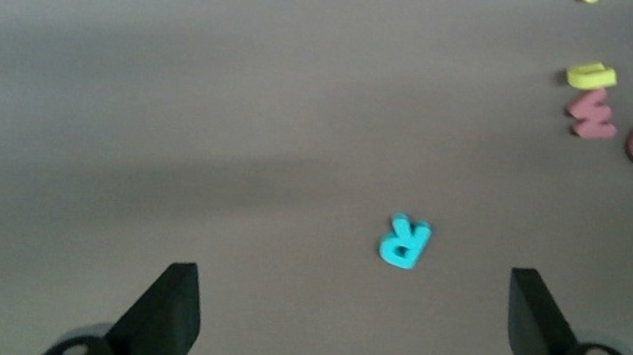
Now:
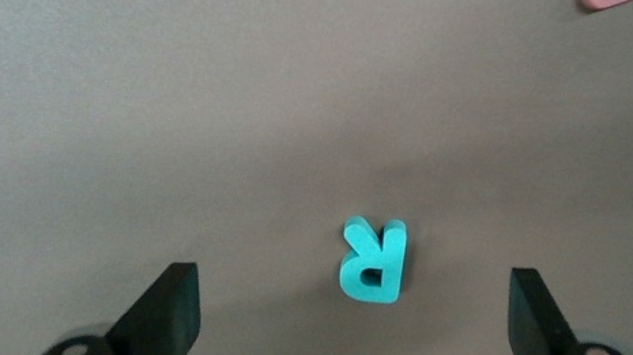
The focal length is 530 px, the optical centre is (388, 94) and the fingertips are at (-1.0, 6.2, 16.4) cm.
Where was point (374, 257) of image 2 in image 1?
[406, 240]
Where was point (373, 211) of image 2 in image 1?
[412, 212]
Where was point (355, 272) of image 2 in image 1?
[391, 246]
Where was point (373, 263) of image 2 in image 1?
[404, 243]
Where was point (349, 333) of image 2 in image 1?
[373, 280]
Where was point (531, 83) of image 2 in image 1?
[529, 164]
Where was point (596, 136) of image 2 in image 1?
[555, 203]
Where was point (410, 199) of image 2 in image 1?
[436, 211]
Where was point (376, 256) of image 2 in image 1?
[407, 240]
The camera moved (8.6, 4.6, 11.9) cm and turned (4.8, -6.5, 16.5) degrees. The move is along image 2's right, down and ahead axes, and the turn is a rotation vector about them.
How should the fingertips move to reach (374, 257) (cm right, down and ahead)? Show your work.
Same point in image 1: (406, 240)
Lens distortion: small
Corrected for the turn = (406, 240) rotated by (-4.8, 6.5, -16.5) degrees = (516, 270)
Shift in x = 516 - 374 = 142 px
Pixels from centre = 516 - 388 = 128 px
Depth = (focal length * move right - pixels from centre * move ahead) / shift = (530 * 8.6 - 128 * 11.9) / 142 = (4558 - 1523.2) / 142 = 3034.8 / 142 = 21.4 cm
Right of the camera = (x - centre x) * depth / focal length = (374 - 388) * 21.4 / 530 = -0.6 cm
Down from the camera = (y - centre y) * depth / focal length = (257 - 94) * 21.4 / 530 = 6.6 cm
Offset = (right, down, depth) - fingertips = (-0.6, 6.6, 21.4) - (-1.0, 6.2, 16.4) = (0.4, 0.4, 5.0) cm
Is that point where the fingertips would close? no
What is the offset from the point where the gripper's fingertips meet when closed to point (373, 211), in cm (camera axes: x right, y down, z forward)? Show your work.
Same point in image 1: (412, 212)
Lens distortion: small
Corrected for the turn = (412, 212) rotated by (-4.8, 6.5, -16.5) degrees = (514, 240)
Shift in x = 514 - 373 = 141 px
Pixels from centre = 514 - 388 = 126 px
Depth = (focal length * move right - pixels from centre * move ahead) / shift = (530 * 8.6 - 126 * 11.9) / 141 = (4558 - 1499.4) / 141 = 3058.6 / 141 = 21.7 cm
Right of the camera = (x - centre x) * depth / focal length = (373 - 388) * 21.7 / 530 = -0.6 cm
Down from the camera = (y - centre y) * depth / focal length = (211 - 94) * 21.7 / 530 = 4.8 cm
Offset = (right, down, depth) - fingertips = (-0.6, 4.8, 21.7) - (-1.0, 6.2, 16.4) = (0.4, -1.4, 5.3) cm
Is that point where the fingertips would close? no
